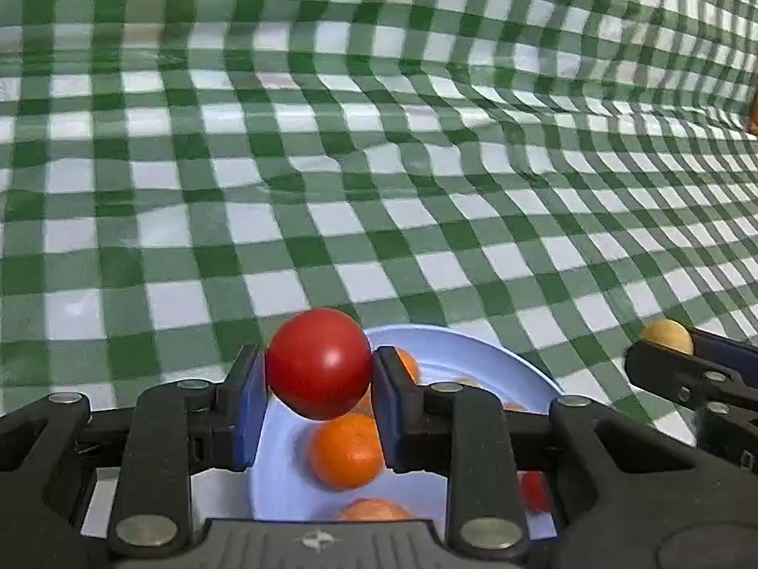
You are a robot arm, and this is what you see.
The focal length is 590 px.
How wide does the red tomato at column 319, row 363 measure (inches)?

The red tomato at column 319, row 363: about 1.1 inches.

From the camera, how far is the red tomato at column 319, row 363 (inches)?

Approximately 5.6 inches.

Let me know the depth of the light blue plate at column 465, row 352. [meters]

It's 0.341 meters away.

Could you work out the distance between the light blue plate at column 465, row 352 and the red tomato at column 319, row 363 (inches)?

About 8.7 inches, straight-line.

